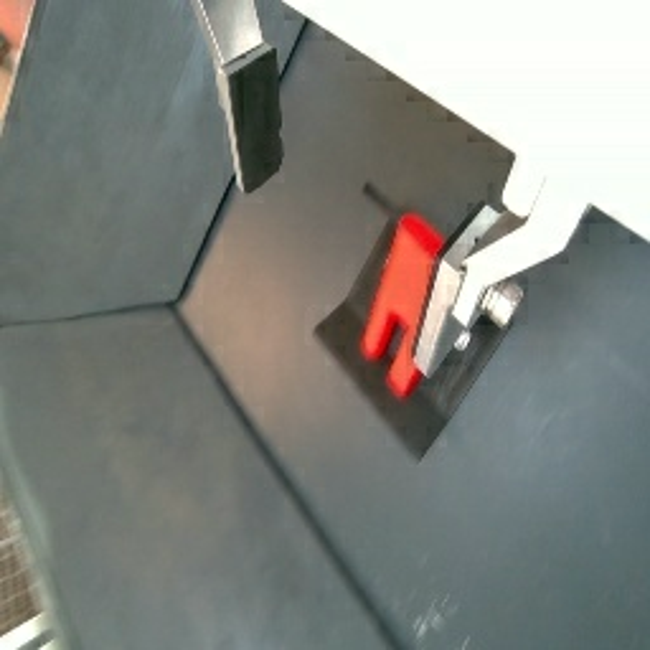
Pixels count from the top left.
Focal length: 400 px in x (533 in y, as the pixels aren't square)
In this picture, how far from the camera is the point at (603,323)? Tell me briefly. 10.9 inches from the camera.
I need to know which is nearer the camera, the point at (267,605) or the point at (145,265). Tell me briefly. The point at (267,605).
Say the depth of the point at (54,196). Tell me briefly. About 16.3 inches.
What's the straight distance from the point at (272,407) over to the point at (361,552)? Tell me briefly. Close to 5.4 inches.
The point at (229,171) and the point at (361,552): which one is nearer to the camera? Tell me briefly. The point at (361,552), it seems.
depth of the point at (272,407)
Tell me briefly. I'd say 16.2 inches.
